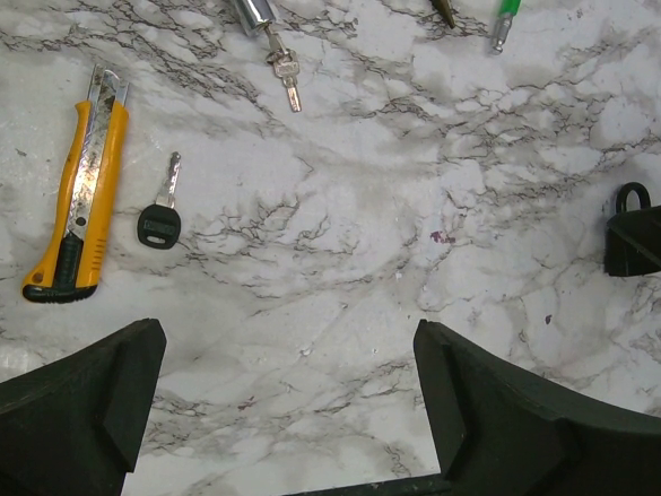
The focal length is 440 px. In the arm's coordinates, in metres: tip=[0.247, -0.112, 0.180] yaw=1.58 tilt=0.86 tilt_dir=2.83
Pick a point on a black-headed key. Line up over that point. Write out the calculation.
Black-headed key: at (159, 223)
Spot straight below the gripper: (214, 285)
Error right in the image ~ -0.036 m
Error up in the image ~ 0.042 m
Image right, in the arm's axes = (cos(yaw), sin(yaw)) = (cos(1.58), sin(1.58)) = (-0.009, 1.000)
Image up, in the arm's axes = (-sin(yaw), cos(yaw)) = (-1.000, -0.009)
Move = error right * image right + error up * image up = -0.036 * (-0.009, 1.000) + 0.042 * (-1.000, -0.009) = (-0.042, -0.036) m
Goal = tip + move = (0.247, -0.112) + (-0.042, -0.036) = (0.205, -0.148) m
Length of the move = sqrt((-0.042)**2 + (-0.036)**2) = 0.055 m
Lined up before moving (within 0.02 m)? 0.055 >= 0.02, so no
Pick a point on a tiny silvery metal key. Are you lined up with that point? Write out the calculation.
Tiny silvery metal key: at (288, 85)
Spot straight below the gripper: (214, 285)
Error right in the image ~ 0.052 m
Error up in the image ~ 0.140 m
Image right, in the arm's axes = (cos(yaw), sin(yaw)) = (cos(1.58), sin(1.58)) = (-0.009, 1.000)
Image up, in the arm's axes = (-sin(yaw), cos(yaw)) = (-1.000, -0.009)
Move = error right * image right + error up * image up = 0.052 * (-0.009, 1.000) + 0.140 * (-1.000, -0.009) = (-0.140, 0.051) m
Goal = tip + move = (0.247, -0.112) + (-0.140, 0.051) = (0.107, -0.061) m
Length of the move = sqrt((-0.140)**2 + 0.051**2) = 0.149 m
Lined up (within 0.02 m)? 0.149 >= 0.02, so no
